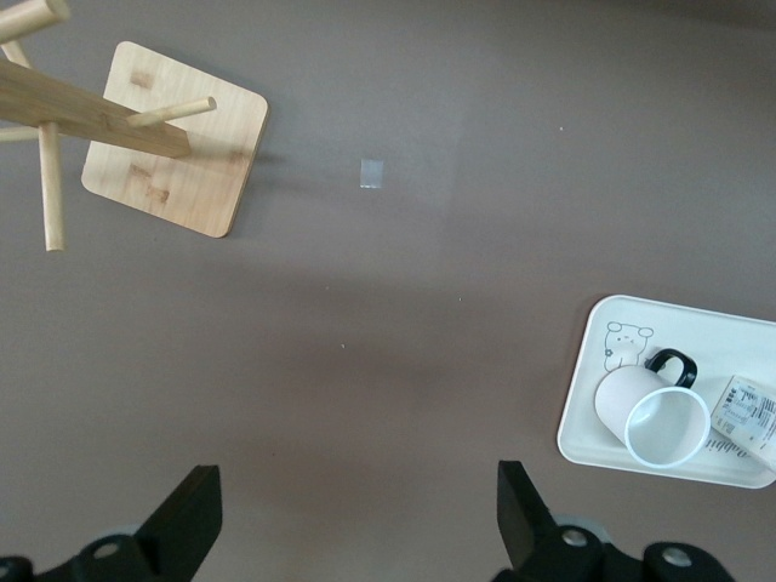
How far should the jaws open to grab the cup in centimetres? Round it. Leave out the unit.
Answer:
10
